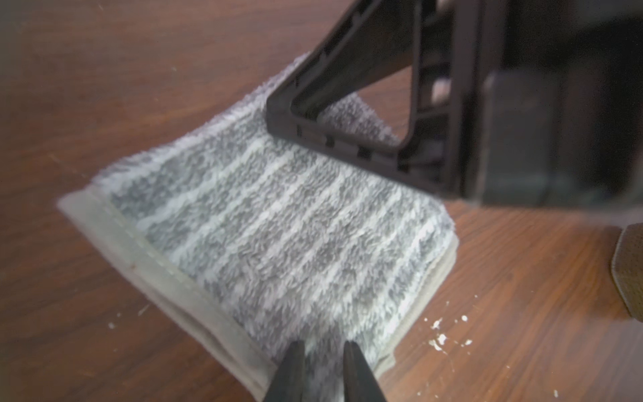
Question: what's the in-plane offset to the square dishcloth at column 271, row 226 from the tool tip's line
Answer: left 0.9 inches; up 1.3 inches

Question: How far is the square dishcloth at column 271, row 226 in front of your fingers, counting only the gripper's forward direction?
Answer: 1.1 inches

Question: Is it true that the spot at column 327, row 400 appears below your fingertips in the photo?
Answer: yes

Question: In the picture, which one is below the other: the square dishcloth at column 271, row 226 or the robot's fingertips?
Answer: the robot's fingertips

